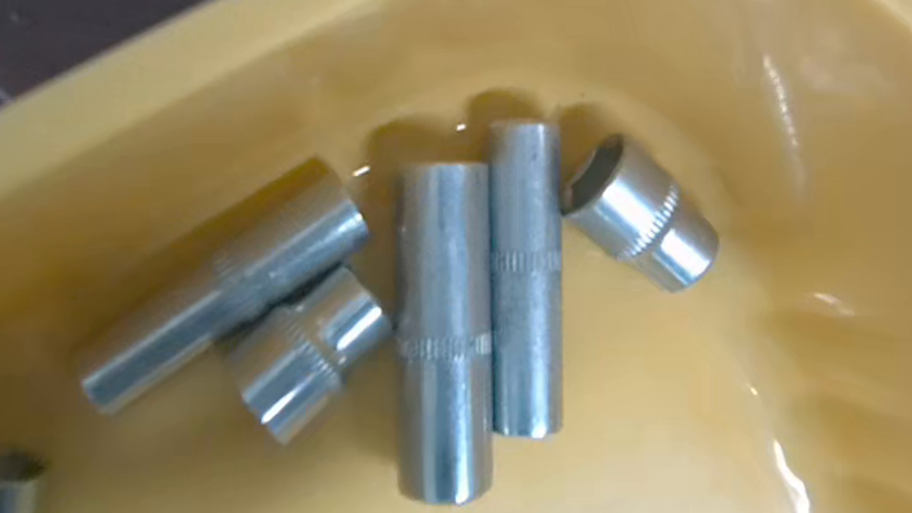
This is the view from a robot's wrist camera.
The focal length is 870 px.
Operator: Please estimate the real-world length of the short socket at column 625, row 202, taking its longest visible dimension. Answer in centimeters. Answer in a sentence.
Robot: The actual length of the short socket at column 625, row 202 is close to 2.5 cm.
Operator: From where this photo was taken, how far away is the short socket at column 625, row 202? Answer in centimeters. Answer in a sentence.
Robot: The depth of the short socket at column 625, row 202 is 13.4 cm.
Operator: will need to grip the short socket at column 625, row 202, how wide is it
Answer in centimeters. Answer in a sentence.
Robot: Edge to edge, the short socket at column 625, row 202 spans 1.5 cm.
